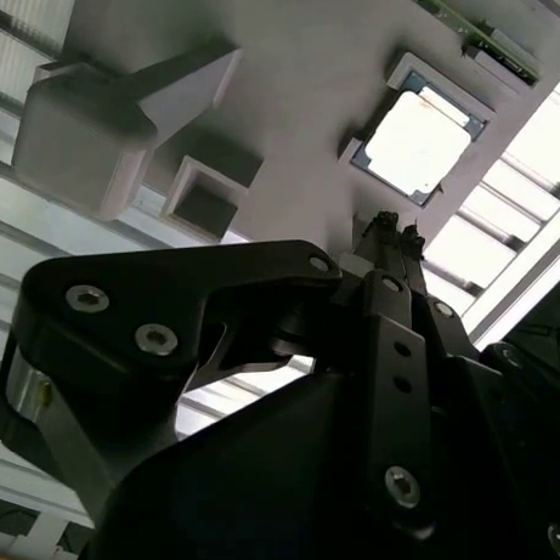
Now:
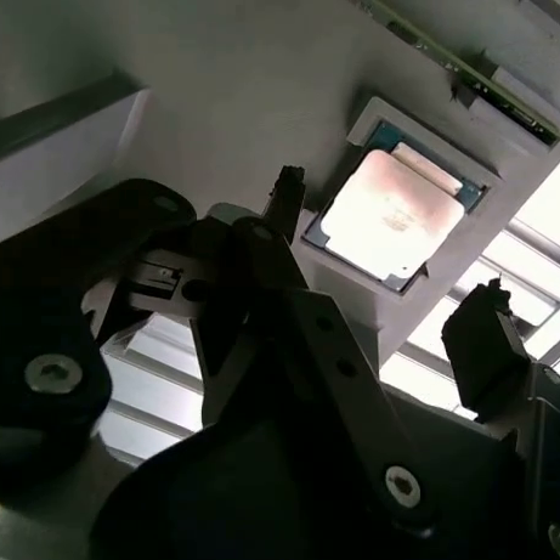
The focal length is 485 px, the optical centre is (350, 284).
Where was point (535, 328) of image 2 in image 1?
[524, 244]
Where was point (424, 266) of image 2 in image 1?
[440, 184]
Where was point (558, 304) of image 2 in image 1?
[542, 223]
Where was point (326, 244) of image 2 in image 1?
[368, 166]
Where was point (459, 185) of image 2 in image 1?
[467, 119]
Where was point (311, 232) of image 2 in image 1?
[357, 156]
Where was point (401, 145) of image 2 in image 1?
[425, 88]
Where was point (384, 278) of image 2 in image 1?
[410, 194]
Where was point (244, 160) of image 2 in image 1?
[308, 102]
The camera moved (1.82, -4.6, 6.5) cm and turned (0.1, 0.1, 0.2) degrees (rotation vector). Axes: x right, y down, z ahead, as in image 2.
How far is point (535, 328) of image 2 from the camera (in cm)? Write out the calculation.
Same point in image 1: (524, 244)
Lens distortion: small
Without the rotation = (524, 244) rotated by (-0.1, -0.1, -0.2) degrees = (523, 244)
Shift in y = 244 − 328 = -84 px
Pixels from centre = 244 − 284 = -40 px
Depth = (focal length × move down − pixels from centre × move ahead) ÷ shift = (485 × (-4.6) − (-40) × 6.5) ÷ (-84) = (-2231 − (-260)) ÷ (-84) = -1971 ÷ (-84) = 23.5 cm
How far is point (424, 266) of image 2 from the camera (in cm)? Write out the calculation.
Same point in image 1: (440, 184)
Lens distortion: small
Without the rotation = (440, 184) rotated by (-0.1, -0.1, -0.2) degrees = (439, 185)
Shift in y = 185 − 266 = -81 px
Pixels from centre = 185 − 284 = -99 px
Depth = (focal length × move down − pixels from centre × move ahead) ÷ shift = (485 × (-4.6) − (-99) × 6.5) ÷ (-81) = (-2231 − (-643.5)) ÷ (-81) = -1587.5 ÷ (-81) = 19.6 cm
